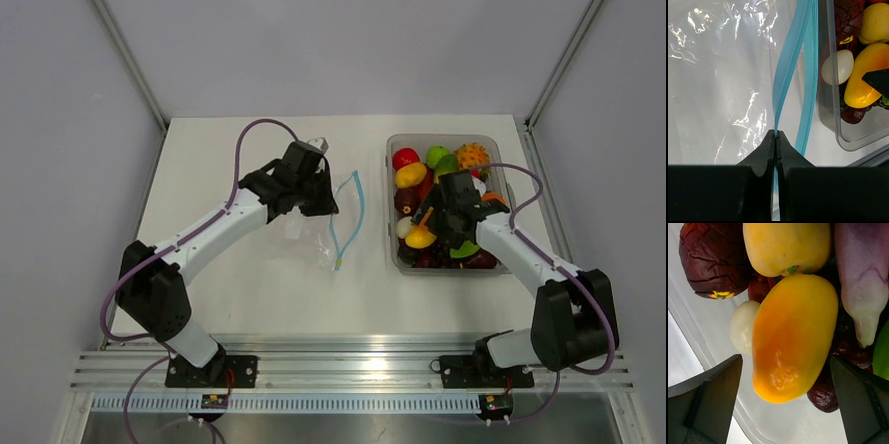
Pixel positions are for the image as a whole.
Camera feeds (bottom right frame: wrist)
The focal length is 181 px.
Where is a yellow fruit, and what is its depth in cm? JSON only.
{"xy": [785, 243], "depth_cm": 10.7}
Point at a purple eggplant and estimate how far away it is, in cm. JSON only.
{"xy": [864, 279], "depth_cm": 10.3}
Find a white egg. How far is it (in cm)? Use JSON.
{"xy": [742, 327], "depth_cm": 17.0}
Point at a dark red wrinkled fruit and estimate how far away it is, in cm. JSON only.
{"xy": [714, 257], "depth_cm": 13.7}
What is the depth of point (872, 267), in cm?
10.0
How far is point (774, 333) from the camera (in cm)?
12.5
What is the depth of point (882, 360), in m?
0.12
